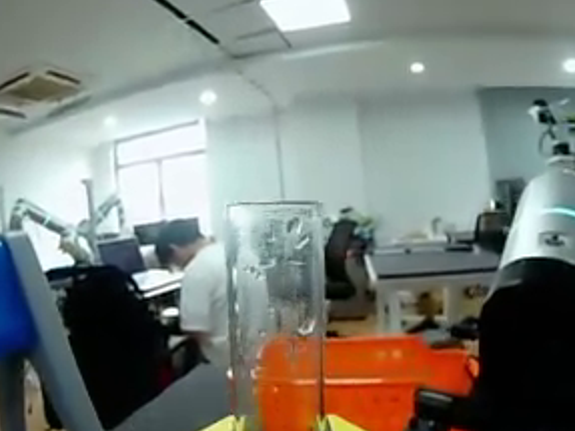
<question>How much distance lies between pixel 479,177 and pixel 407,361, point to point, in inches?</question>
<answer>About 194.9 in.</answer>
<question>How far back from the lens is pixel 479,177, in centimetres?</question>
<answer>About 490.7 cm.</answer>
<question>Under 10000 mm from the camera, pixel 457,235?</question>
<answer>Yes.</answer>
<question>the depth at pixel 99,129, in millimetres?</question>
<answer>About 5242 mm.</answer>
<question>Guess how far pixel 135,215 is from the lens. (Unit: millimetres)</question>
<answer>About 5855 mm.</answer>
